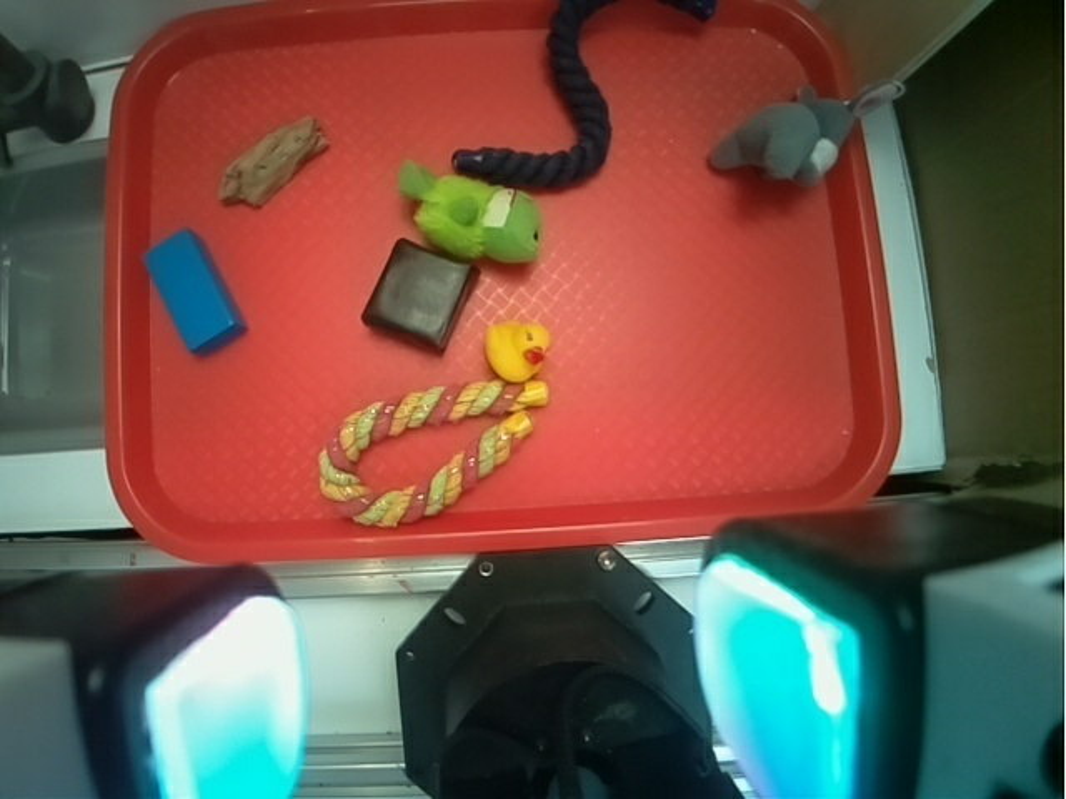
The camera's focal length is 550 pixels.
<question>Vertically in the frame, which direction is the blue block at [197, 292] from the red tray at [700, 450]: down or up?</question>
<answer>Up.</answer>
<question>what sideways direction should the red tray at [700, 450] move in to be centred in the image horizontally?</question>
<answer>Left.</answer>
<question>Tell me whether the wood chip is left or right of the red tray at [700, 450] in the image.</question>
<answer>Left.</answer>
<question>In terms of the image's left and right, which way does the blue block at [197, 292] go to reach the red tray at [700, 450]?</question>
<answer>Right.</answer>
<question>Does the blue block at [197, 292] measure under 62 millimeters across? Yes or no?</question>
<answer>Yes.</answer>
<question>To get the wood chip onto the red tray at [700, 450], is the required image direction down or up?</question>
<answer>Down.</answer>
